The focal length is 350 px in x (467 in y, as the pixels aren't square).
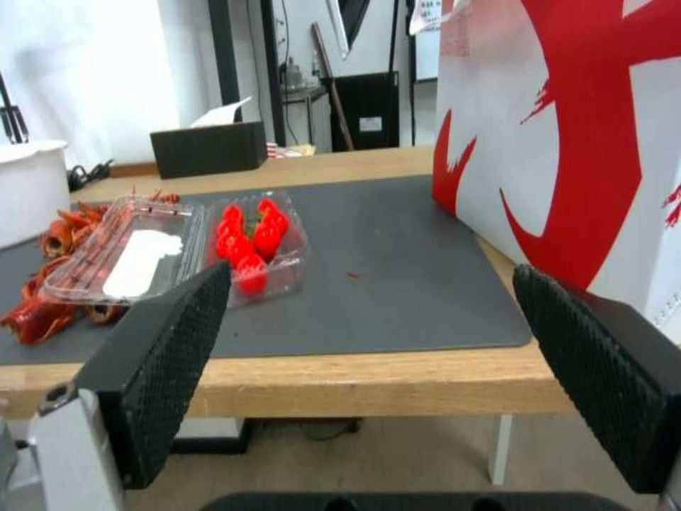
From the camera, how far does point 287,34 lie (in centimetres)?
257.9

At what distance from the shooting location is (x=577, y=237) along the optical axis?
0.796ft

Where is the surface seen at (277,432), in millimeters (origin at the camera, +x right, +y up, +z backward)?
(-236, -488, -1271)

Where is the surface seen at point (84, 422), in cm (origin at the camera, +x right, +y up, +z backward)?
(-4.9, -2.4, -6.5)

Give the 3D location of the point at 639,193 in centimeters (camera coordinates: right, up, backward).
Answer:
(17.4, 2.8, -19.8)

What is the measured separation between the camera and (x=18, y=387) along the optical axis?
0.262 m

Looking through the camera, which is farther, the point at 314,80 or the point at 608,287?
the point at 314,80

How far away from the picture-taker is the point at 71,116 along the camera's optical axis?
34.63 inches

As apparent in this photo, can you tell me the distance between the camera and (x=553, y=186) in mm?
255

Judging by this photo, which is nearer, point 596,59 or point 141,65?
point 596,59

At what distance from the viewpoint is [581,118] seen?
0.734ft

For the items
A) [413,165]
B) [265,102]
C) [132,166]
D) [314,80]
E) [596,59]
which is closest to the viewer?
[596,59]

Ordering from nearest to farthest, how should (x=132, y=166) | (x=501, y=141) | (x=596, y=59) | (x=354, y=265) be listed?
(x=596, y=59)
(x=501, y=141)
(x=354, y=265)
(x=132, y=166)

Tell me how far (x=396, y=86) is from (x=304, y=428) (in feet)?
6.821

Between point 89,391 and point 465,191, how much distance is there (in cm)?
37.4

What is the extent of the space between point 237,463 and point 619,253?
4.045 ft

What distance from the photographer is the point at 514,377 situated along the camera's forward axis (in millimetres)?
221

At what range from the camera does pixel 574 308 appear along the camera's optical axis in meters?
0.091

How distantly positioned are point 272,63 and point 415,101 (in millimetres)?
1589

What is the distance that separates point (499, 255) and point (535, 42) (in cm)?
15.3

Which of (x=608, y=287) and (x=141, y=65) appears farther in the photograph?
(x=141, y=65)

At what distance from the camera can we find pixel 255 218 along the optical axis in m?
0.462

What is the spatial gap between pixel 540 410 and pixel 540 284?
0.153m
